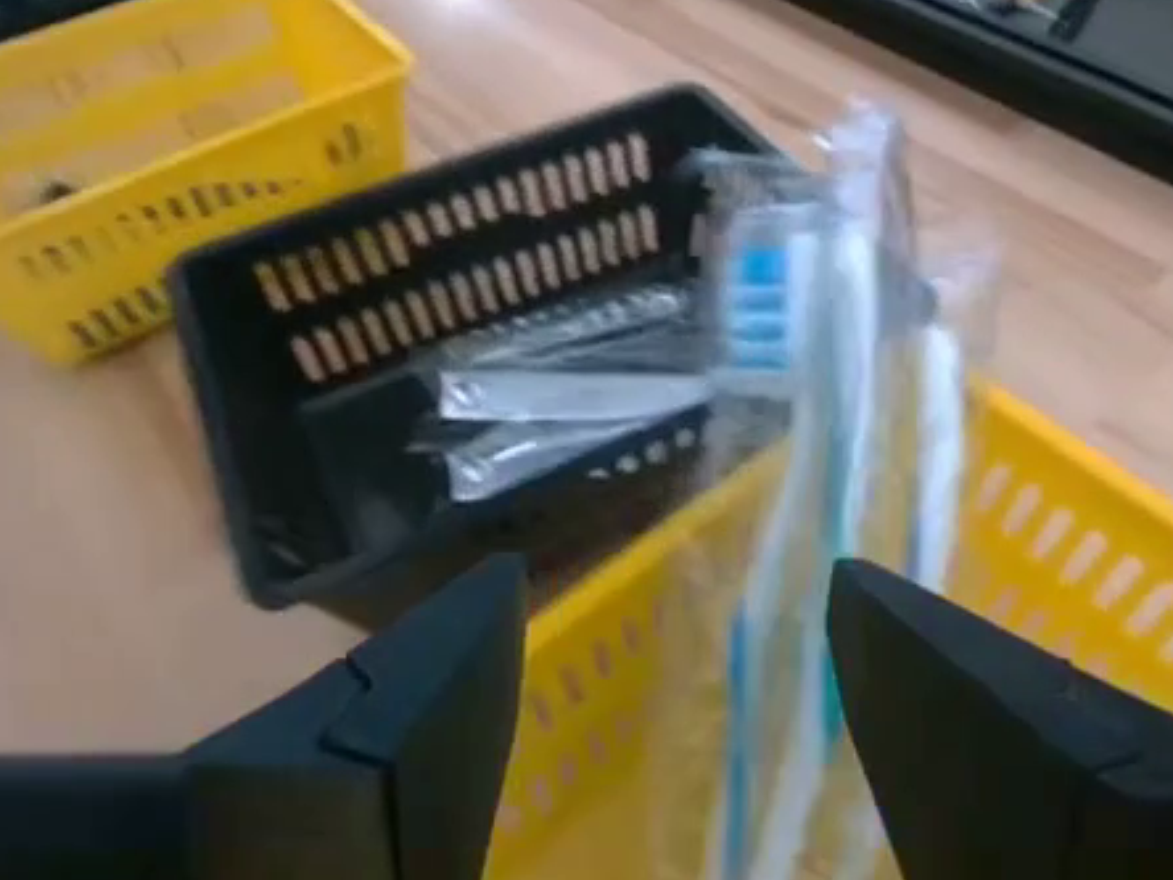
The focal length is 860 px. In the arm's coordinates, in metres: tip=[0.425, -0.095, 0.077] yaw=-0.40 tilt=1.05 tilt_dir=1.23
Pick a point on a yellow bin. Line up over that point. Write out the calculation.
Yellow bin: pixel (159, 122)
Where the gripper would land: (703, 737)
Offset right in the image ≈ -0.194 m
Offset up in the image ≈ 0.247 m
Image right, in the arm's axes = (cos(yaw), sin(yaw)) = (cos(-0.40), sin(-0.40)) = (0.921, -0.389)
Image up, in the arm's axes = (-sin(yaw), cos(yaw)) = (0.389, 0.921)
Move = offset right × image right + offset up × image up = -0.194 × (0.921, -0.389) + 0.247 × (0.389, 0.921) = (-0.083, 0.303) m
Goal = tip + move = (0.425, -0.095) + (-0.083, 0.303) = (0.342, 0.208) m
Length of the move = √((-0.083)² + 0.303²) = 0.314 m
Lined up already (within 0.02 m)? 0.314 ≥ 0.02, so no
